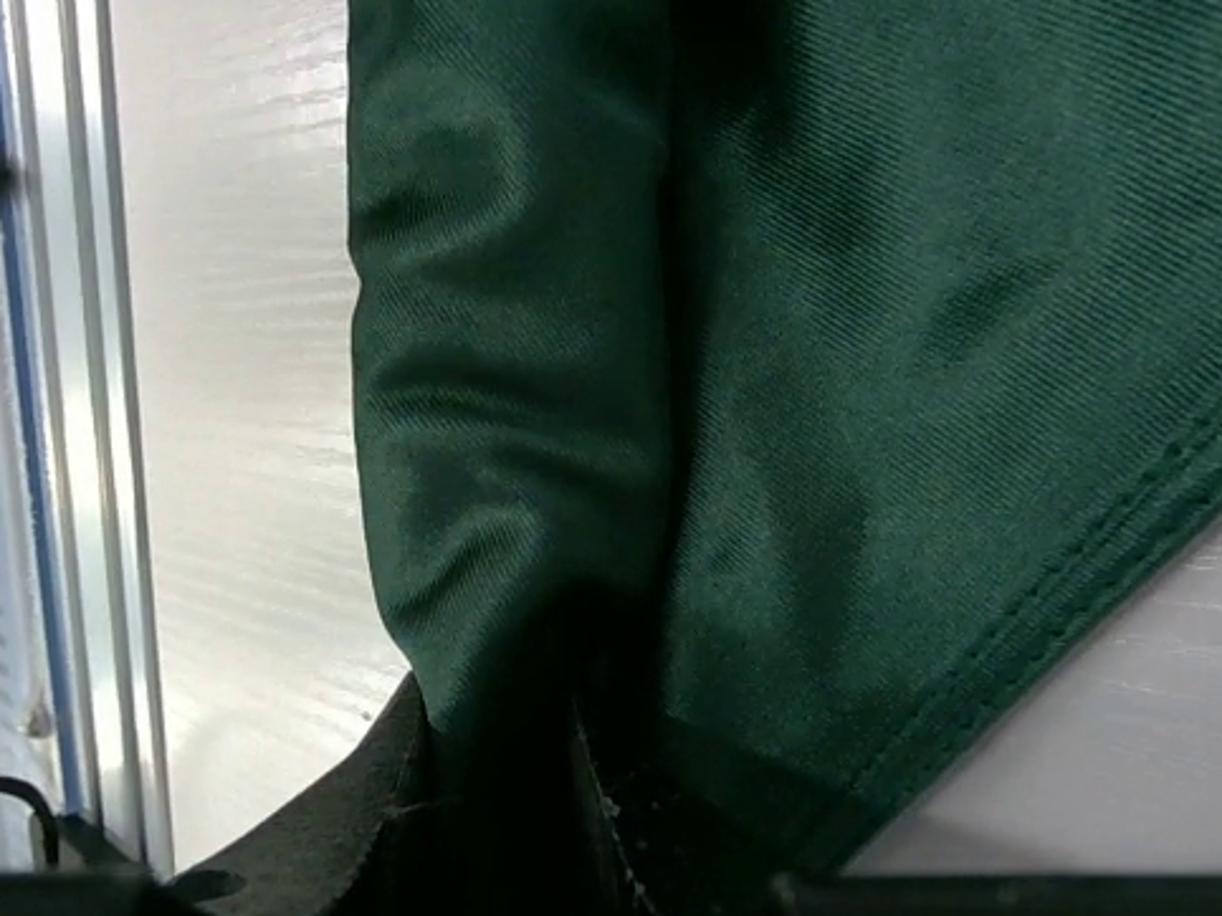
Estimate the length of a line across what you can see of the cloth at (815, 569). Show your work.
Actual size ≈ 8.7 cm
Opposite edges: (373, 569), (1154, 569)
Apparent size = 1154 - 373 = 781 px
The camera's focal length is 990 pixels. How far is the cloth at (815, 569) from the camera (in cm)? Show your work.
Distance = focal length · actual size / apparent size = 990 · 8.7 / 781 = 11.0 cm
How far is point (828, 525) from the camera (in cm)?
11.5
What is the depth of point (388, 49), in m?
0.119
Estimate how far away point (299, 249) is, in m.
0.185
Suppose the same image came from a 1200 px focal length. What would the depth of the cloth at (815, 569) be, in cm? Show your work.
Distance = focal length · actual size / apparent size = 1200 · 8.7 / 781 = 13.4 cm
